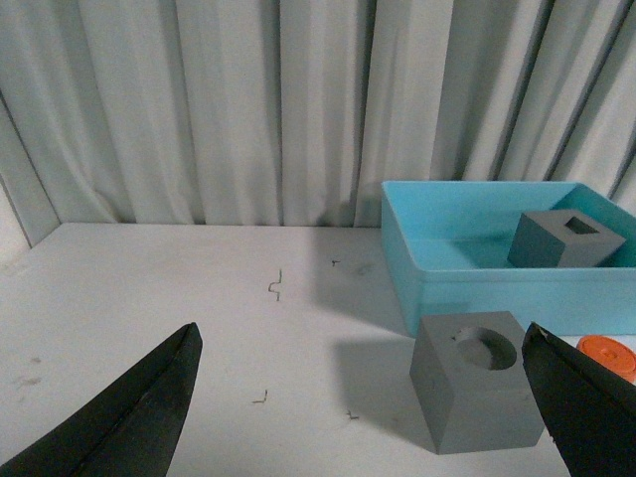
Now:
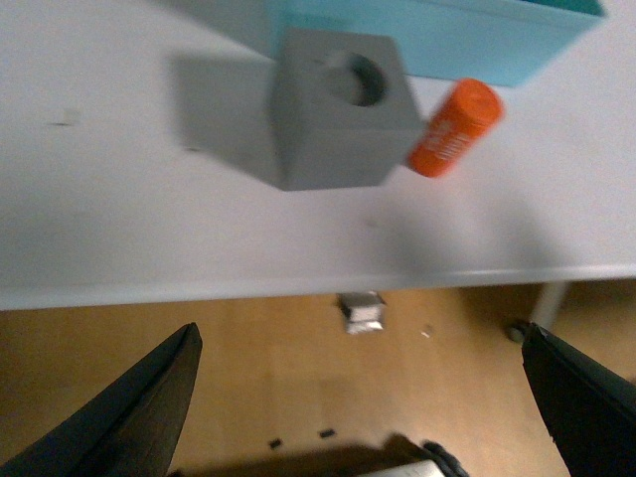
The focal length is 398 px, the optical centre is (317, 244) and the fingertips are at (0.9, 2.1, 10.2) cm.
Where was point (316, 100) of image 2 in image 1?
[456, 369]
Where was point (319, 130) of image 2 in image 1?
[462, 394]
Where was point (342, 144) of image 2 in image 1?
[485, 405]
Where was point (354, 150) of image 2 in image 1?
[496, 410]
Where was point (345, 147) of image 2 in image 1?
[488, 408]
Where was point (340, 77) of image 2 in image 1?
[472, 347]
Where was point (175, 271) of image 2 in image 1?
out of view
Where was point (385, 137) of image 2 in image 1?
[523, 396]
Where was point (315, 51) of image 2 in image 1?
[448, 330]
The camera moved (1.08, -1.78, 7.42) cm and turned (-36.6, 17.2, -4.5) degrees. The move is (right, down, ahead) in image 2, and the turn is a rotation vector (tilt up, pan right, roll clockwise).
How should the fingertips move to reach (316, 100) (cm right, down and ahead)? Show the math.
Match in image 1: (456, 369)
Lens distortion: small, but the parallax is too slight for a reliable depth
Depth: about 25.8 cm
Right of the camera = (x - centre x) * depth / focal length = (316 - 317) * 25.8 / 398 = -0.1 cm
Down from the camera = (y - centre y) * depth / focal length = (100 - 244) * 25.8 / 398 = -9.3 cm
Offset = (right, down, depth) - fingertips = (-0.1, -9.3, 25.8) - (0.9, 2.1, 10.2) = (-1.0, -11.4, 15.6) cm
Is that point where the fingertips would close? no
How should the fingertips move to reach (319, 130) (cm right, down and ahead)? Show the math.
Match in image 1: (462, 394)
Lens distortion: small, but the parallax is too slight for a reliable depth
Depth: about 25.0 cm
Right of the camera = (x - centre x) * depth / focal length = (319 - 317) * 25.0 / 398 = 0.1 cm
Down from the camera = (y - centre y) * depth / focal length = (130 - 244) * 25.0 / 398 = -7.2 cm
Offset = (right, down, depth) - fingertips = (0.1, -7.2, 25.0) - (0.9, 2.1, 10.2) = (-0.8, -9.3, 14.8) cm
Is that point where the fingertips would close? no
